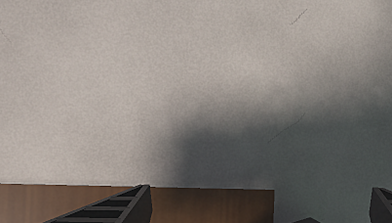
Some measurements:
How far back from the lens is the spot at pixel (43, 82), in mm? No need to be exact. about 164 mm
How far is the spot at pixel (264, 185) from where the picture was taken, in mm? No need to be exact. about 167 mm
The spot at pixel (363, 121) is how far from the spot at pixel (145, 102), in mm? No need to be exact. about 81 mm
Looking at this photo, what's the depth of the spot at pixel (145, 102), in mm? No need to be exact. about 166 mm
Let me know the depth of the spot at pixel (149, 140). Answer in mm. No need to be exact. about 165 mm
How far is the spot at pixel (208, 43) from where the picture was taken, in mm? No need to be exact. about 168 mm
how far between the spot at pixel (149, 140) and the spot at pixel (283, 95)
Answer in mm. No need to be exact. about 51 mm
